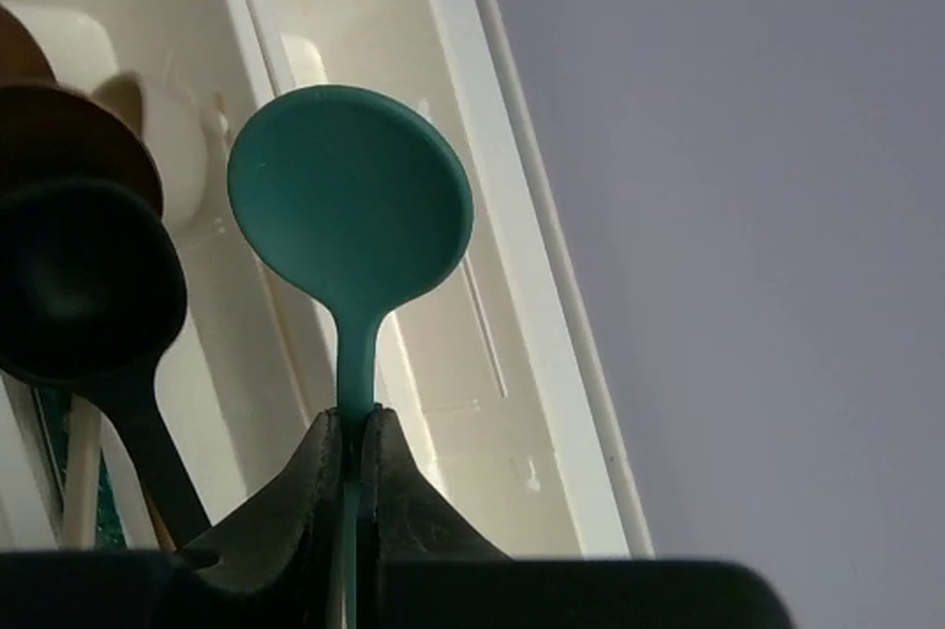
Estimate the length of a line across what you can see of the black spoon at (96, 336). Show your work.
Physical span ≈ 7.8 cm
Edges: (45, 182), (150, 497)
Apparent span = √((150 − 45)² + (497 − 182)²) = 332 px
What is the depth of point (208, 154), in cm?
20.3
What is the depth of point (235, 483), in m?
0.228
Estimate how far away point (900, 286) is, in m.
0.357
